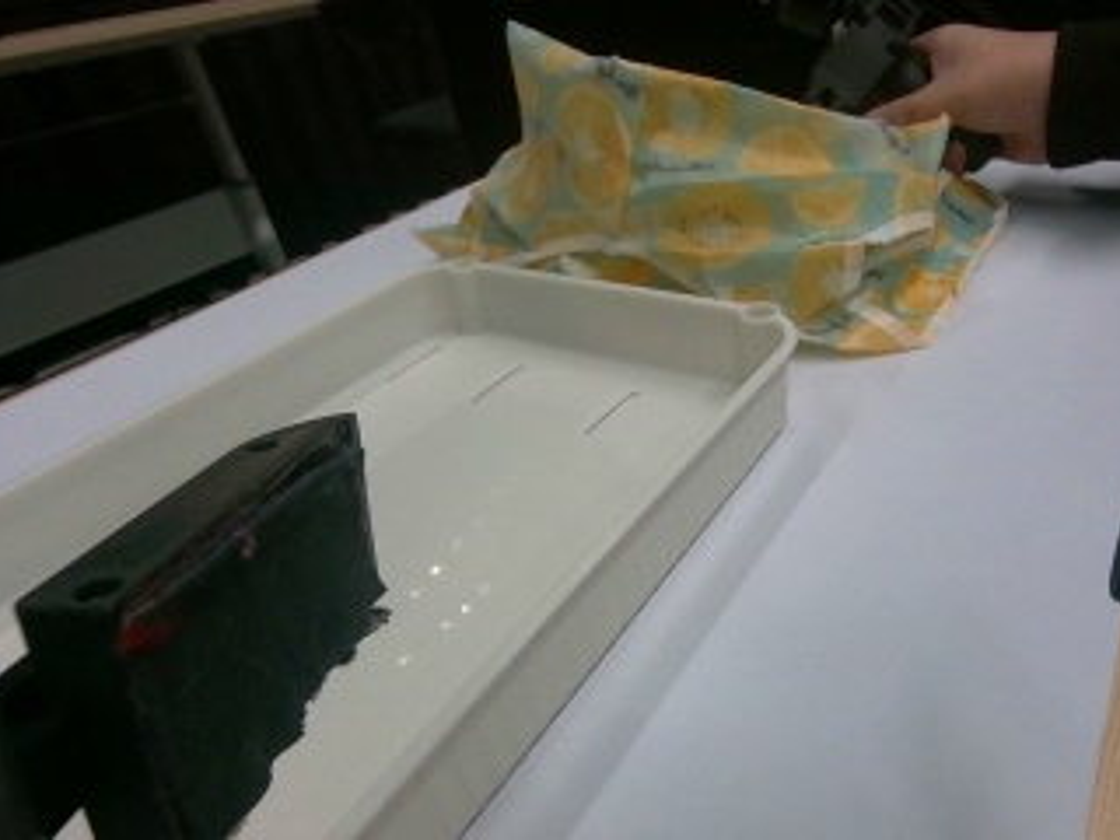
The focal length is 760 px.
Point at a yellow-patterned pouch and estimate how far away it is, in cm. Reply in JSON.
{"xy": [691, 183], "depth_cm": 32.4}
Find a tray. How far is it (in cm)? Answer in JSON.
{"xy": [565, 400], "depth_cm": 33.1}
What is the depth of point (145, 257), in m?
1.62
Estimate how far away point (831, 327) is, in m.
0.34
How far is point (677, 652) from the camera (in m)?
0.22
